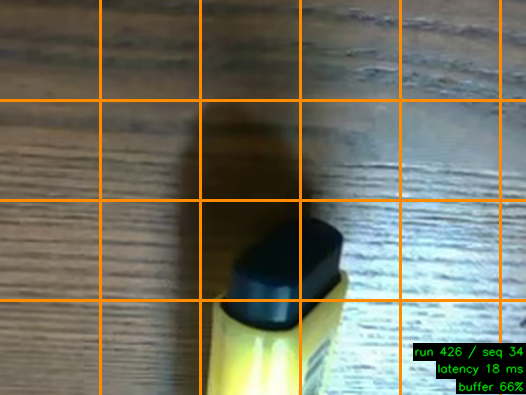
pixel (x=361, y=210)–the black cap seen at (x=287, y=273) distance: 1 inch.
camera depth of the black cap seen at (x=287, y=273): 4 inches.
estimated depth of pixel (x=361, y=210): 5 inches.
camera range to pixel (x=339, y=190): 4 inches.
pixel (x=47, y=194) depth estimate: 4 inches.
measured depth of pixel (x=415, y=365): 5 inches.
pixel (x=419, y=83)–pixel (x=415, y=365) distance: 2 inches.
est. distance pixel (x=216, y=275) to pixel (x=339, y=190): 1 inch.
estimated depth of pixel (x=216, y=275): 5 inches.
